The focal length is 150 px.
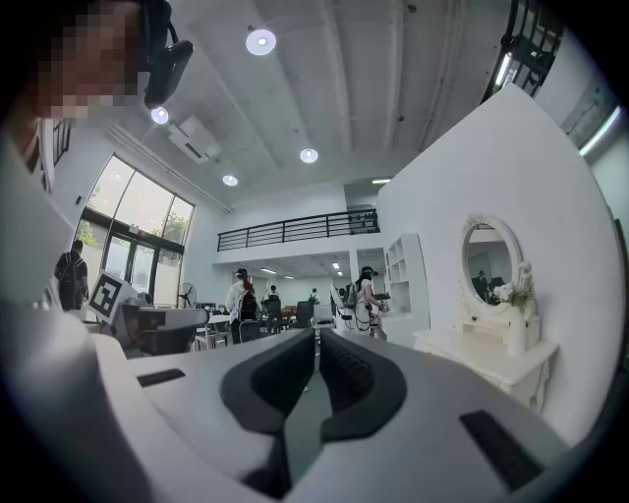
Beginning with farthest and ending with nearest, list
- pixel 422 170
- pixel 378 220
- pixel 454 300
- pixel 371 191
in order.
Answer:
pixel 371 191
pixel 378 220
pixel 422 170
pixel 454 300

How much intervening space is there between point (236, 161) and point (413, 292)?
651.7cm

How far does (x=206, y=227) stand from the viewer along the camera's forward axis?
498.3 centimetres

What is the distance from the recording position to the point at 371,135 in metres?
4.27

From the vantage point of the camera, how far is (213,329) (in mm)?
2318

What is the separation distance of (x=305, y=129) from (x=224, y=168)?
3.42 m

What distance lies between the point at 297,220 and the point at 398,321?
4.15 m

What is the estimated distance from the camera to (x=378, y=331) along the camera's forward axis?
220.3 cm

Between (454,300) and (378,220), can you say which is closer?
(454,300)

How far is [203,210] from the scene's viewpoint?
4.90 meters

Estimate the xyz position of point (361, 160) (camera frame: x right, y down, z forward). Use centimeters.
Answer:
(159.6, -349.5, 486.6)

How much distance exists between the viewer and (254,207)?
5.56m

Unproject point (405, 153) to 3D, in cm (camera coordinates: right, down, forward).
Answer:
(332.6, -386.6, 456.6)

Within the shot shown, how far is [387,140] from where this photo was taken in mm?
4296

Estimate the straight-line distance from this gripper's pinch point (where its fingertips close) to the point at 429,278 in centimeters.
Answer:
203.8

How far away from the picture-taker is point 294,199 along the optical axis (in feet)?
17.05

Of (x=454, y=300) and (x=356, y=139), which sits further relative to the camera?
(x=356, y=139)

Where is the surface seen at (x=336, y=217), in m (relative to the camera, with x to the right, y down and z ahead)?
(0.599, -1.204, 4.673)

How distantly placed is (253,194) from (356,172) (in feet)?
13.49

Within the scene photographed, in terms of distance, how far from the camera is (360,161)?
4.87 meters

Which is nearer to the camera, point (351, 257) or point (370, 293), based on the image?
point (370, 293)

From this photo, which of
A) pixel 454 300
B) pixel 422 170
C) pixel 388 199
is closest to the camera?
pixel 454 300

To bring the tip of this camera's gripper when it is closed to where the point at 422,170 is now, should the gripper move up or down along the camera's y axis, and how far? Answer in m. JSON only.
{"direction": "up", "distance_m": 1.070}

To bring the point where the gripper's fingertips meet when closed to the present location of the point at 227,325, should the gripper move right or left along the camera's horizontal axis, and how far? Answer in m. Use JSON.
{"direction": "left", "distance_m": 1.822}

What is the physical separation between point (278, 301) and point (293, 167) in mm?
4939

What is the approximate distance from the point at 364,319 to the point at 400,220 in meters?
1.79

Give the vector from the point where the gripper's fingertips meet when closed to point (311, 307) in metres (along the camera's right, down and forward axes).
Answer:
(-0.165, 1.258, 3.555)
